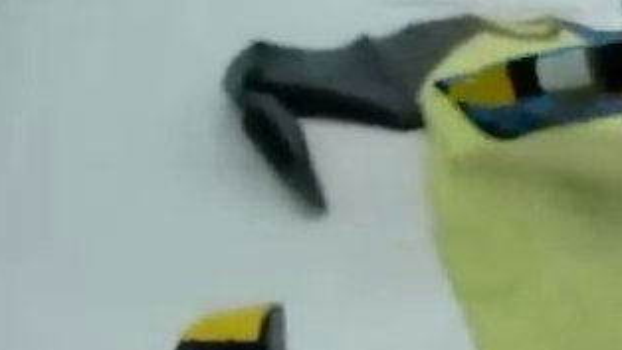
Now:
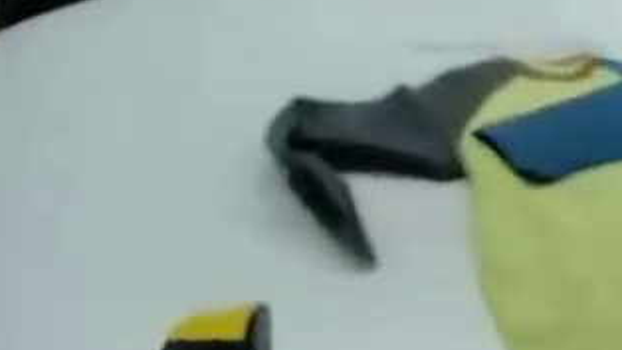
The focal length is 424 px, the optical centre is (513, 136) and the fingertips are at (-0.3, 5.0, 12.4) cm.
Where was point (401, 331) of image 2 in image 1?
[351, 282]
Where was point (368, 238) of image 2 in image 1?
[320, 184]
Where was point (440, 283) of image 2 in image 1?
[394, 236]
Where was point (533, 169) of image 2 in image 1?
[494, 123]
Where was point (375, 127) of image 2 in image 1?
[334, 74]
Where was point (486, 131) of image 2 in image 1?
[447, 83]
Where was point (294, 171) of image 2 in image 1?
[249, 113]
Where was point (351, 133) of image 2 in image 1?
[310, 78]
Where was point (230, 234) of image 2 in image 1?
[184, 178]
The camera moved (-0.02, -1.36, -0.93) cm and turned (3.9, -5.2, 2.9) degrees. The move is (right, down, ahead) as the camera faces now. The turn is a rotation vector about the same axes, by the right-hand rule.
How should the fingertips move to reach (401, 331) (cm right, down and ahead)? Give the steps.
Match in image 1: (351, 282)
Lens distortion: too large to triangulate
Estimated depth ≈ 21.4 cm
Right of the camera ≈ -6.3 cm
Down from the camera ≈ 11.0 cm
From the fingertips = (right, down, depth) - fingertips = (-6.3, 11.0, 21.4) - (-0.3, 5.0, 12.4) = (-6.0, 6.0, 9.0) cm
Between the fingers? no
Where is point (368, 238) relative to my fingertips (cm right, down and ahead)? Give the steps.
Match in image 1: (320, 184)
Lens distortion: too large to triangulate
Estimated depth ≈ 26.8 cm
Right of the camera ≈ -9.8 cm
Down from the camera ≈ 6.9 cm
From the fingertips = (right, down, depth) - fingertips = (-9.8, 6.9, 26.8) - (-0.3, 5.0, 12.4) = (-9.5, 1.9, 14.4) cm
Between the fingers? no
